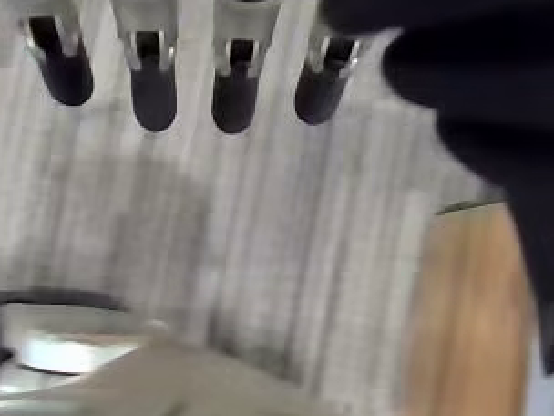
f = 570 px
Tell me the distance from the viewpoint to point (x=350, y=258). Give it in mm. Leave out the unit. 677
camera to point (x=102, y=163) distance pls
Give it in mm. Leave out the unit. 594
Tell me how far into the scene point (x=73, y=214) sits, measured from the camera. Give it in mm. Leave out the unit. 574
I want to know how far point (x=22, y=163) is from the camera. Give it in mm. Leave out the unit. 565
